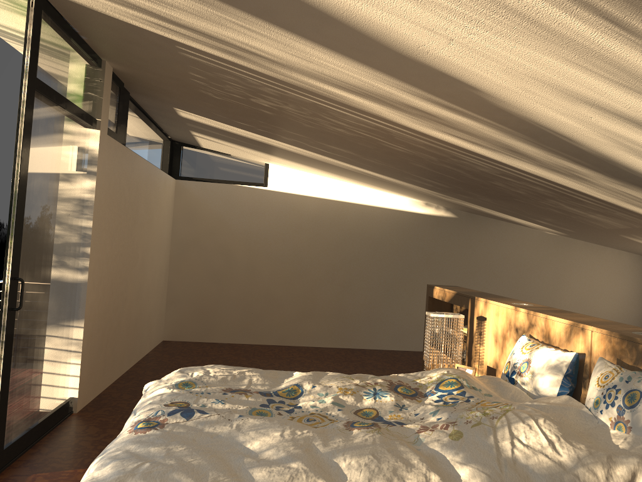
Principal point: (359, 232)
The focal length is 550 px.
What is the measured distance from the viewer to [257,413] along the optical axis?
2.21 metres

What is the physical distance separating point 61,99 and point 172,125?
2706mm

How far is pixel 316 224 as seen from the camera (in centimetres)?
709

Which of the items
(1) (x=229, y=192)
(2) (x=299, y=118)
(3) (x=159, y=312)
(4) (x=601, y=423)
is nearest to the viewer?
(4) (x=601, y=423)

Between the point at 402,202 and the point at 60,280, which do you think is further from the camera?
the point at 402,202

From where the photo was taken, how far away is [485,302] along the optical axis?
3.94 meters

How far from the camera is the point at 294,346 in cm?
701

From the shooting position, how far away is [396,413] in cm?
232

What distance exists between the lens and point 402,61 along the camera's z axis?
2.70 metres

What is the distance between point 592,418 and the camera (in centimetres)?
211

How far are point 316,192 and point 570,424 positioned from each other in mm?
5326

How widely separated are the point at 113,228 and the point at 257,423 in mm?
2955

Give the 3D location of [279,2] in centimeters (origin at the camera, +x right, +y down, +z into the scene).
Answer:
(-34, -98, 236)

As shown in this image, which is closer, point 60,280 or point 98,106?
point 60,280

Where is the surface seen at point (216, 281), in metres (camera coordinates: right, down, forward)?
(-1.78, 0.61, 6.89)

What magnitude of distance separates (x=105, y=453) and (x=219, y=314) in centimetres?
519

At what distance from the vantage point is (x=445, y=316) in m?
3.79

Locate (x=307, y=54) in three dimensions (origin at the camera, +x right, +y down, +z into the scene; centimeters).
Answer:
(-27, -93, 291)

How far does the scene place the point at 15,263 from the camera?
2.83 metres

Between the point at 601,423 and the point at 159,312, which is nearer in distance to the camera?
the point at 601,423

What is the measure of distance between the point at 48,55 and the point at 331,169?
366 centimetres

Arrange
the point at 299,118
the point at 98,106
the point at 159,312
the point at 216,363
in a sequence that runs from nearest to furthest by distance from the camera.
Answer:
1. the point at 98,106
2. the point at 299,118
3. the point at 216,363
4. the point at 159,312

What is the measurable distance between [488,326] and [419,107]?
5.18 feet
